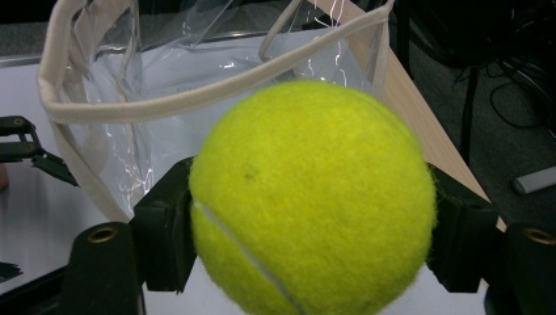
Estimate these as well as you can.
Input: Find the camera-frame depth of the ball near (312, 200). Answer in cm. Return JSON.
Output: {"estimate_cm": 5.9}
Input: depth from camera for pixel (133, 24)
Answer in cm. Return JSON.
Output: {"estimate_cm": 27.6}
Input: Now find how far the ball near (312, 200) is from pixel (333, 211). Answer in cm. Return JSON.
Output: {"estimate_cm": 0.5}
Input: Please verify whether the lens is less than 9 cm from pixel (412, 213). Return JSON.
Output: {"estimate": true}
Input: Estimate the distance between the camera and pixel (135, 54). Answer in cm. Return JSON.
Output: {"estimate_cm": 32.3}
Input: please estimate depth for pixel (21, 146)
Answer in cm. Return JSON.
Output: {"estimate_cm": 22.7}
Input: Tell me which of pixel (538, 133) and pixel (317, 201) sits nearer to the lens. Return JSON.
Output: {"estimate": "pixel (317, 201)"}
